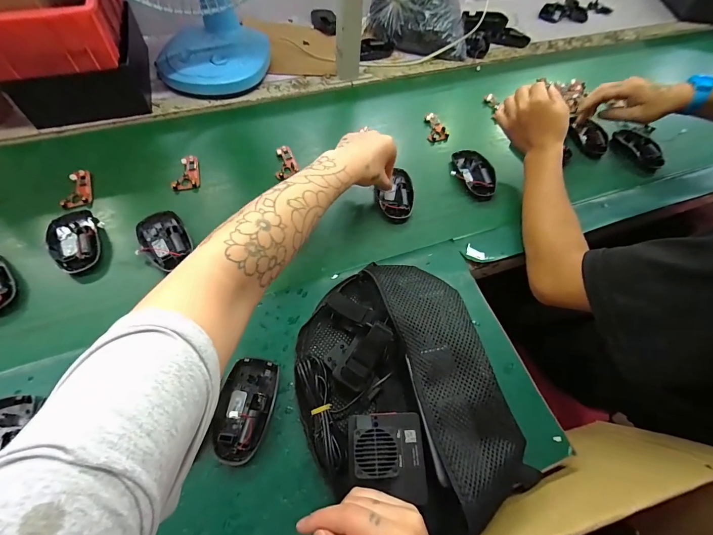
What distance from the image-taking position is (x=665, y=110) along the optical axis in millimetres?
566

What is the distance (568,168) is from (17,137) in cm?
94.9

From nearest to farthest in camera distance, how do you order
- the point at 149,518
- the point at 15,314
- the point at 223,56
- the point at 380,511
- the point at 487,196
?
the point at 149,518 < the point at 380,511 < the point at 15,314 < the point at 487,196 < the point at 223,56

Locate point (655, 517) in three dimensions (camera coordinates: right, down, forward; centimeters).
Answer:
(42.6, 35.6, 48.7)

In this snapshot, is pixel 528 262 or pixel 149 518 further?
pixel 528 262

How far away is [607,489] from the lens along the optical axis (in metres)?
0.343

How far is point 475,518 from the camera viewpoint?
29.4cm

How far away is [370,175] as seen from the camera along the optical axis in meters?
0.444

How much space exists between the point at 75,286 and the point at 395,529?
18.73 inches

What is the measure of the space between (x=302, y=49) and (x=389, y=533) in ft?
2.804

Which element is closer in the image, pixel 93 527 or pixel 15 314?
pixel 93 527

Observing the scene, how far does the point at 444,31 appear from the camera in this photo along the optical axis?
0.726 m

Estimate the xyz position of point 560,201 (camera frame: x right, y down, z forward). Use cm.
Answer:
(28.1, -9.2, 47.2)

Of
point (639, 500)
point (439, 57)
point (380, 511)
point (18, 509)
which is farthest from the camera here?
point (439, 57)

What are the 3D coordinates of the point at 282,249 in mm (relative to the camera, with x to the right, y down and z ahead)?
(-64, -16, 296)

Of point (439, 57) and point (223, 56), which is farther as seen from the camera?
point (439, 57)

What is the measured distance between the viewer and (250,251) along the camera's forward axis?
0.264 metres

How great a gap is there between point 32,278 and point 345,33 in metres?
0.614

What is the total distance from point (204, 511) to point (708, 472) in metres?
0.494

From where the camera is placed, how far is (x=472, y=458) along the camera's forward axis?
0.314m

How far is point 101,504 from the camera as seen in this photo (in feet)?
0.458

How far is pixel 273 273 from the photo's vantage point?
0.970 feet

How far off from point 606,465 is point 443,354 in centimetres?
23.0
